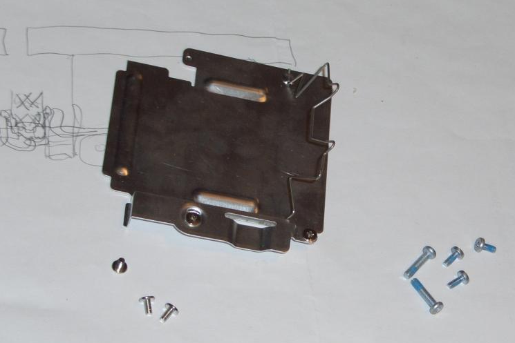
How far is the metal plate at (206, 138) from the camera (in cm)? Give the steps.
Opposite edges: (106, 137), (327, 166)
Real size ~ 7.5 cm
Size in pixels = sqrt((327 - 106)**2 + (166 - 137)**2) = 223 px
Focal length ~ 1820 px
Depth = focal length * real size / size in pixels = 1820 * 7.5 / 223 = 61.2 cm
